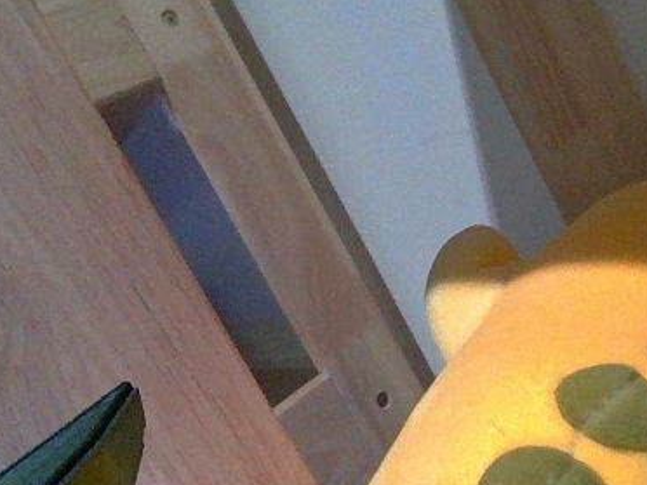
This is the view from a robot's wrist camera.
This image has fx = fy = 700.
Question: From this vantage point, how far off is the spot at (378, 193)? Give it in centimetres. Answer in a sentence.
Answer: The z-distance from the camera to the spot at (378, 193) is 52.4 cm.

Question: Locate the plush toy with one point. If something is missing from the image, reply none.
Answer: (642, 458)

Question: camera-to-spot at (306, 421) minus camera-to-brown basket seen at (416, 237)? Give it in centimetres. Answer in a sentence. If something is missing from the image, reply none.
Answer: none

